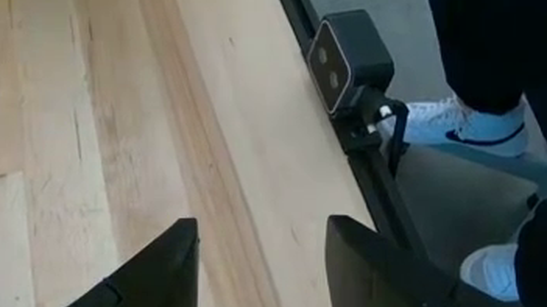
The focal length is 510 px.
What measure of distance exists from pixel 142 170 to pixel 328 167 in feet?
0.36

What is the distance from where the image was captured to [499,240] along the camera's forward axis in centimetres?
116.1

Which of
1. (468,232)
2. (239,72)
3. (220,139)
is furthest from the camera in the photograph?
(468,232)

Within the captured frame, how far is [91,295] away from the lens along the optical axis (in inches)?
2.69

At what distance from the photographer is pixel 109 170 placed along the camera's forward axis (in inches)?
11.35

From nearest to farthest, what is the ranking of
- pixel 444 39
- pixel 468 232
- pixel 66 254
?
pixel 66 254 < pixel 444 39 < pixel 468 232

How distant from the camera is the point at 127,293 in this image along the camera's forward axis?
0.226 ft

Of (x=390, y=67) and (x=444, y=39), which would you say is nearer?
(x=390, y=67)

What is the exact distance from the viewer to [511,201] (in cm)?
120.7

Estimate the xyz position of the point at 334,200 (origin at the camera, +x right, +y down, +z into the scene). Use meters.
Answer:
(0.033, 0.026, 0.292)

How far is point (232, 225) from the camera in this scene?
280 mm

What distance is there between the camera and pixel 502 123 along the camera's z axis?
3.295 feet

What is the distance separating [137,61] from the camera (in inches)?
12.78

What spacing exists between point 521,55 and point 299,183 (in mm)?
602

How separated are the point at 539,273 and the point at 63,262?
1.898ft

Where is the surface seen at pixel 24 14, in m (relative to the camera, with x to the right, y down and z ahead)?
(-0.175, -0.097, 0.335)

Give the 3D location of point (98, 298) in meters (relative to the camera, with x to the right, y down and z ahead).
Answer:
(-0.024, 0.020, 0.067)

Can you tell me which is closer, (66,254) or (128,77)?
(66,254)

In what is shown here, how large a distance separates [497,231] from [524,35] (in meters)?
0.57

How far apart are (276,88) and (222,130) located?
0.152 feet

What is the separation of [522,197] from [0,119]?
3.870ft

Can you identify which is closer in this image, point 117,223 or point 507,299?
point 117,223

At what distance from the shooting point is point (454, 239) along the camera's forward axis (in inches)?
45.41
